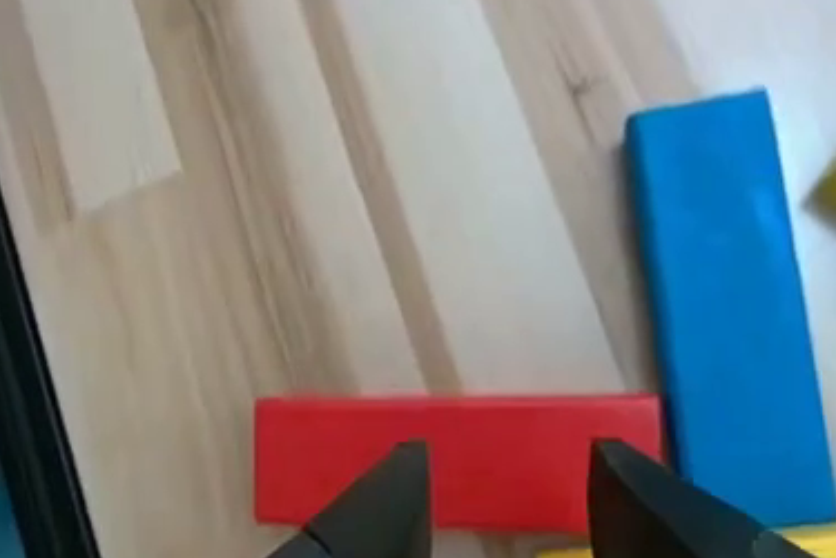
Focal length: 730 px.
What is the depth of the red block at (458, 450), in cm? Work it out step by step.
True size ≈ 2.8 cm
Opposite edges: (458, 397), (459, 529)
Size in pixels = sqrt((459 - 458)^2 + (529 - 397)^2) = 132 px
Distance from the camera = focal length * true size / size in pixels = 730 * 2.8 / 132 = 15.5 cm
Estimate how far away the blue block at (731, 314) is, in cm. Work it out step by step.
True size ≈ 3.0 cm
Opposite edges: (653, 328), (804, 303)
Size in pixels = sqrt((804 - 653)^2 + (328 - 303)^2) = 153 px
Distance from the camera = focal length * true size / size in pixels = 730 * 3.0 / 153 = 14.3 cm
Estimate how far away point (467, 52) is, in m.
0.175
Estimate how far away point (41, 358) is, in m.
0.194
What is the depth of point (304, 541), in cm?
7.2
